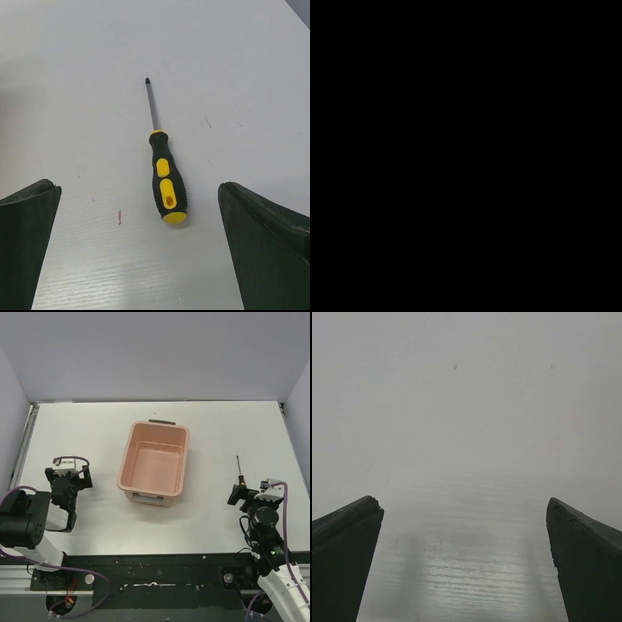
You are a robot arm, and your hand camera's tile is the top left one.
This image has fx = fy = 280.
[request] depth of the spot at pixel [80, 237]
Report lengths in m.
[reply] 0.26
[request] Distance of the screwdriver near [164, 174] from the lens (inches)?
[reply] 10
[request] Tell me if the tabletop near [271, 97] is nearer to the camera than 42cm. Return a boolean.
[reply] true
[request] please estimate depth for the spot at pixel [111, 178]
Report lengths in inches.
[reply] 11
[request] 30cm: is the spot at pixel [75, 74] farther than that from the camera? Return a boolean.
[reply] true
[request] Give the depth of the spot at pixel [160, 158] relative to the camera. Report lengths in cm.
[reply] 27
